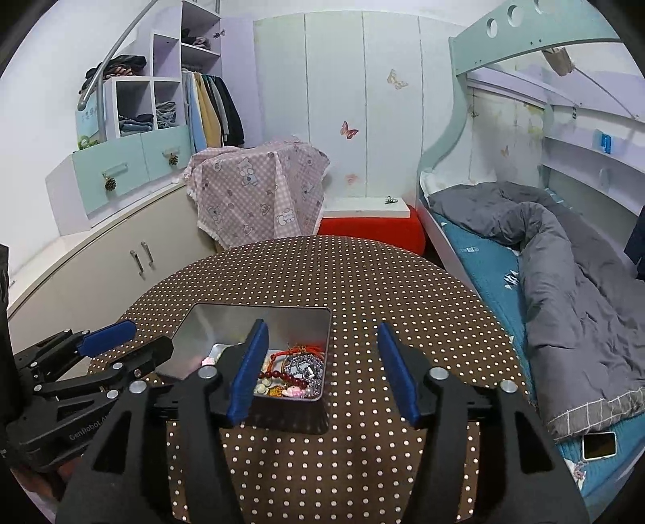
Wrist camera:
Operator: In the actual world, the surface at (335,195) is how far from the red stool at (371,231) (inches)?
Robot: It comes to 17.5 in.
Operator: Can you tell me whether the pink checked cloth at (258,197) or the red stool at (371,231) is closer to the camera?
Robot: The pink checked cloth is nearer.
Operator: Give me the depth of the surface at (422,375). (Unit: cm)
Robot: I'd say 7.2 cm.
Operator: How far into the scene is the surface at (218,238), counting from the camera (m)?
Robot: Close to 1.213 m.
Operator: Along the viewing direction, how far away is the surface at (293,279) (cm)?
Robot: The camera is 37.7 cm from the surface at (293,279).
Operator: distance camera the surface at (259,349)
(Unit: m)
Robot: About 0.099 m.
